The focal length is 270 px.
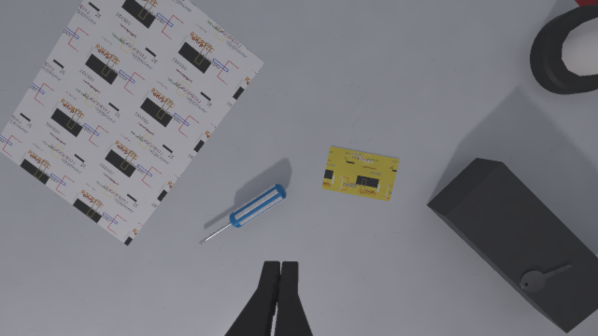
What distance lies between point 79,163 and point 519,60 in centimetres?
54.6

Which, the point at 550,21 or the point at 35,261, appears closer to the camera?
the point at 550,21

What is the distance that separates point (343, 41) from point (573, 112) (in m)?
0.280

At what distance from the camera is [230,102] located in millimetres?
325

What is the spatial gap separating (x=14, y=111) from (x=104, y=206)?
159 millimetres

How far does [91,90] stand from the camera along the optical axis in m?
0.329

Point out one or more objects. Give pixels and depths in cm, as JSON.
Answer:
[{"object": "box", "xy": [520, 239], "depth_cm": 29.1}, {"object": "screwdriver", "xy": [253, 208], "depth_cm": 32.1}, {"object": "card", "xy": [360, 174], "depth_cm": 33.2}]

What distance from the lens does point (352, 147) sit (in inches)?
12.92

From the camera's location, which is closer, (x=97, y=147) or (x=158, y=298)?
(x=97, y=147)

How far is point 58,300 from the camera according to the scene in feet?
1.221

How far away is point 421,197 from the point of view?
1.095ft

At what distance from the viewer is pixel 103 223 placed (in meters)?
0.353

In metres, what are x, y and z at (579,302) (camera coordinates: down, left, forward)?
(0.150, -0.312, 0.299)

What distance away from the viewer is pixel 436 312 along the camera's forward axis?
35.5 centimetres

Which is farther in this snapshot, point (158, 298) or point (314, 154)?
point (158, 298)

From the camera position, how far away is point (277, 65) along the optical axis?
31.8 cm

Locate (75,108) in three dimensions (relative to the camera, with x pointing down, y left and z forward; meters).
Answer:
(-0.073, 0.277, 0.333)

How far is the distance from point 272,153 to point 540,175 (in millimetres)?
326
